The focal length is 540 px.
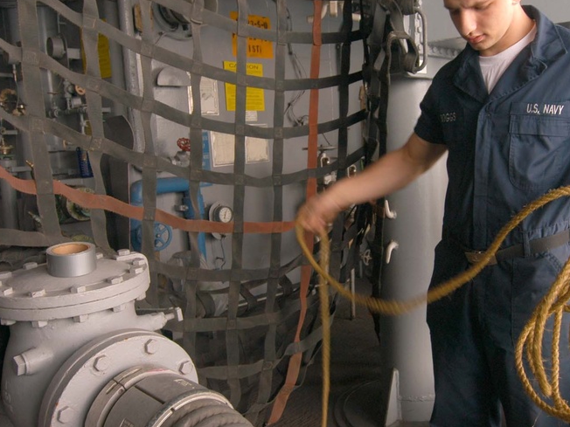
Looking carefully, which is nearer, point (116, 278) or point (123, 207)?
point (116, 278)

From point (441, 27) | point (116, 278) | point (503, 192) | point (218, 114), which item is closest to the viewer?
point (116, 278)

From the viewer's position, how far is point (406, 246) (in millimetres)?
2226

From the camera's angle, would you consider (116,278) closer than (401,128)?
Yes

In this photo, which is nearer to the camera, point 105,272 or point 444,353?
point 105,272

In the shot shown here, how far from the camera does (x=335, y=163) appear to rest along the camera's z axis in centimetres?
216

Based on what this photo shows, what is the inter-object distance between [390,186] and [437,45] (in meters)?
0.79

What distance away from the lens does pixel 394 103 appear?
2.17 meters

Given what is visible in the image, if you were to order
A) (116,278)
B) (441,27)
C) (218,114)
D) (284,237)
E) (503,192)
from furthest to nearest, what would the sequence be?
(284,237) → (218,114) → (441,27) → (503,192) → (116,278)

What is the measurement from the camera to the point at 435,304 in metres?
1.63

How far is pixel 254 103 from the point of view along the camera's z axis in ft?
11.5

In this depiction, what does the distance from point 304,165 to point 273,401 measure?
7.46ft

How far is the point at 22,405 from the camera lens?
1.12 m

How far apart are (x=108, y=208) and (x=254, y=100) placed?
2.07 meters

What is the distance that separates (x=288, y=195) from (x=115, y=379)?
118 inches

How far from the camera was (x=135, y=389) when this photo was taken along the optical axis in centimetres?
101

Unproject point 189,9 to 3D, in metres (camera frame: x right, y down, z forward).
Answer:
(-0.29, -0.63, 1.68)

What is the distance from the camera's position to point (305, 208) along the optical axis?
1.56 meters

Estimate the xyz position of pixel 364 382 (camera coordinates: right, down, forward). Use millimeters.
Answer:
(407, 874, 2772)

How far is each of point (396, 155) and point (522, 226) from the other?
1.53 ft

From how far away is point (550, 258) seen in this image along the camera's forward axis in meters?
1.36

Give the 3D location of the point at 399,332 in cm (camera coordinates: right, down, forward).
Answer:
(48, 50, 227)

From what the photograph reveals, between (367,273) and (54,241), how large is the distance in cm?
330
